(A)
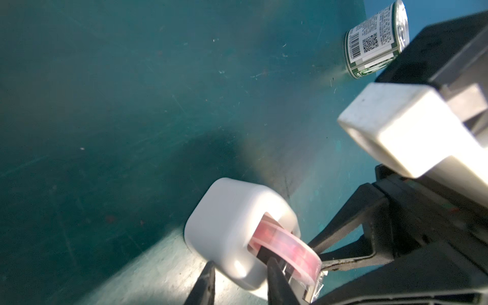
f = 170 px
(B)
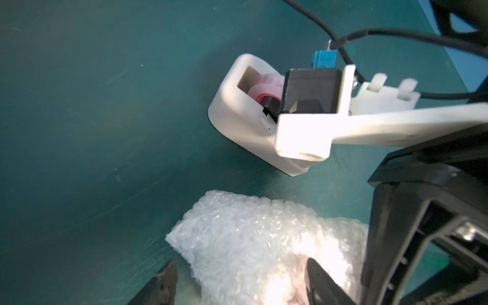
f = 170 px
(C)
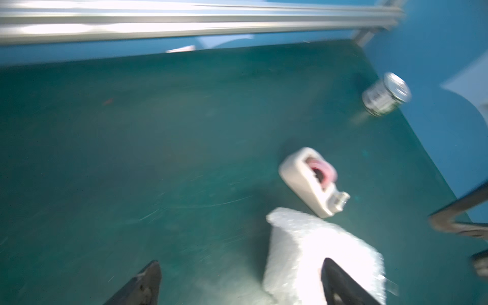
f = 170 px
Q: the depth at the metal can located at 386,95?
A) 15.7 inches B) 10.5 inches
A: A
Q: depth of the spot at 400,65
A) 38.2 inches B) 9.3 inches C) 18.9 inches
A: C
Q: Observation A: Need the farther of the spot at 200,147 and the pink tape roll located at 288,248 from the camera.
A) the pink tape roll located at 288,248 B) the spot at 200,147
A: B
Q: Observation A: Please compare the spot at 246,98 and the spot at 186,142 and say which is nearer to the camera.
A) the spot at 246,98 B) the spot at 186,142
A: B
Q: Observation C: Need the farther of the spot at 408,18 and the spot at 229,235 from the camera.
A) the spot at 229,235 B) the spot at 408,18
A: B
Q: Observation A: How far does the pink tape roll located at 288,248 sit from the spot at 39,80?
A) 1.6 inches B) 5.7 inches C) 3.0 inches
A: B
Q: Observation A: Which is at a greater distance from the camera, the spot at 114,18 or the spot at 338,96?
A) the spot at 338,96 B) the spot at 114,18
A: A
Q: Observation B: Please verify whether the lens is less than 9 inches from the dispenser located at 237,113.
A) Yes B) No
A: A
